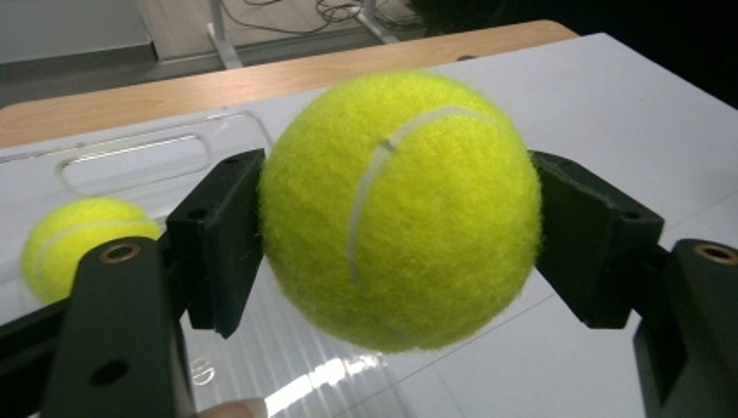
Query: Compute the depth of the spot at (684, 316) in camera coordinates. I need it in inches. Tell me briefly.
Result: Depth: 2.4 inches.
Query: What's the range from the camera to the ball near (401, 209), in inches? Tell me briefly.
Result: 3.0 inches, roughly.
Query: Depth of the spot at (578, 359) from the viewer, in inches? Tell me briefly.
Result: 9.7 inches.
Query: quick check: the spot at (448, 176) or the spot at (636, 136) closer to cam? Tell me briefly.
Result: The spot at (448, 176), by the look of it.
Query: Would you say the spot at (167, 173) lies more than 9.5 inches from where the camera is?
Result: Yes
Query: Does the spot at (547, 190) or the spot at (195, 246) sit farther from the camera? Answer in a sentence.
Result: It's the spot at (547, 190).
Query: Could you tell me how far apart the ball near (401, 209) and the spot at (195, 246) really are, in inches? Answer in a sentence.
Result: I get 1.6 inches.
